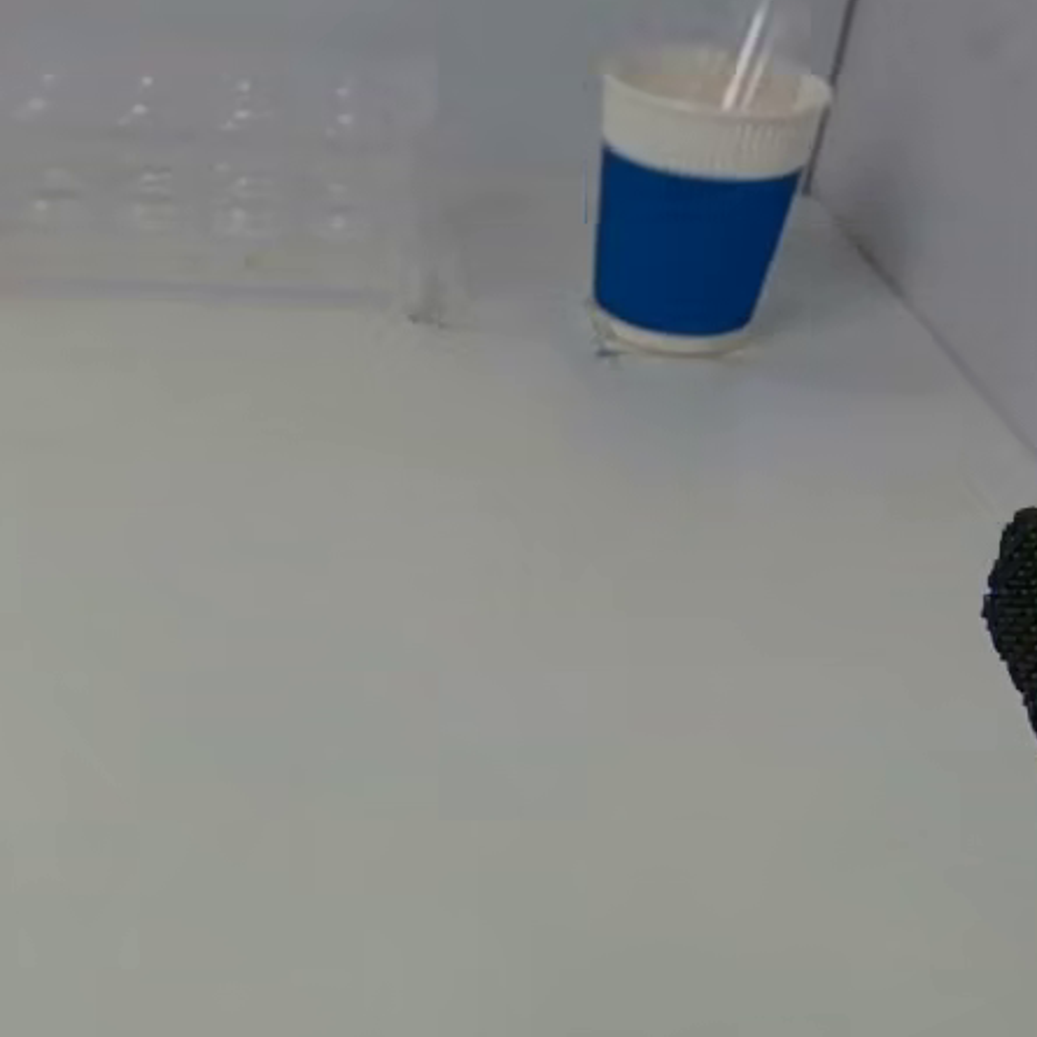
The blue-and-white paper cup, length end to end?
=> 11.0 cm.
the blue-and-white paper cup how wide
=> 6.4 cm.
